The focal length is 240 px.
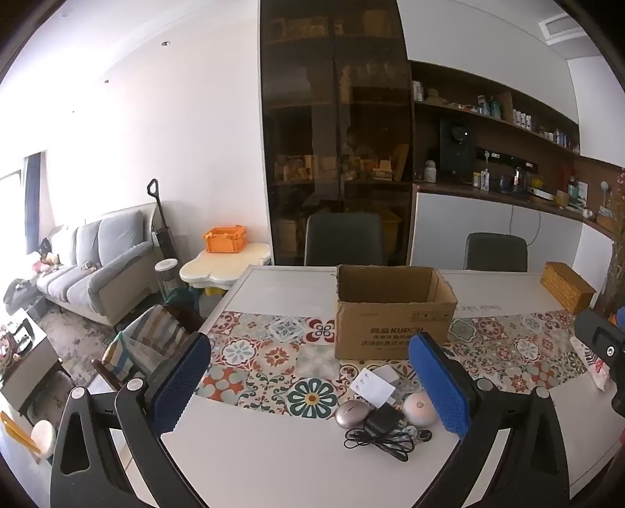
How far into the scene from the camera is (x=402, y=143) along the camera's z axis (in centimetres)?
116.2

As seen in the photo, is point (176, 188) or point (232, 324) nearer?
point (232, 324)

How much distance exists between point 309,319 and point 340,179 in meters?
0.96

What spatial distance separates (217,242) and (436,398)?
70.74 inches

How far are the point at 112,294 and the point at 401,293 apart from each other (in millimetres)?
1954

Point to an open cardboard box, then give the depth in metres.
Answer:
[393,321], 0.411 metres

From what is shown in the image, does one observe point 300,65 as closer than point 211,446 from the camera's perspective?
No

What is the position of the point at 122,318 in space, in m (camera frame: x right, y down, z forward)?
(-1.604, 0.453, 1.558)

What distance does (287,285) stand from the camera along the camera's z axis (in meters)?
0.78

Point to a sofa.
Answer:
(98, 266)

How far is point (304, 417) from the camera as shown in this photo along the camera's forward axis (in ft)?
1.18

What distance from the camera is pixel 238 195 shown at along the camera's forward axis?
1.76m

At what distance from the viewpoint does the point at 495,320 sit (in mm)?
526

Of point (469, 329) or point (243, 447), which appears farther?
point (469, 329)

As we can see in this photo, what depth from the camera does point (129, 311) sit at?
1617 mm

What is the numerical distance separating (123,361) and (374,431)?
54.8cm

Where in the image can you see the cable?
[381, 438]

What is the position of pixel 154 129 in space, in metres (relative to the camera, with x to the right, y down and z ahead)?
(-1.420, -1.248, 1.589)

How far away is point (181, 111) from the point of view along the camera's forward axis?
150.7 cm

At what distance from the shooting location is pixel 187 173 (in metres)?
1.74
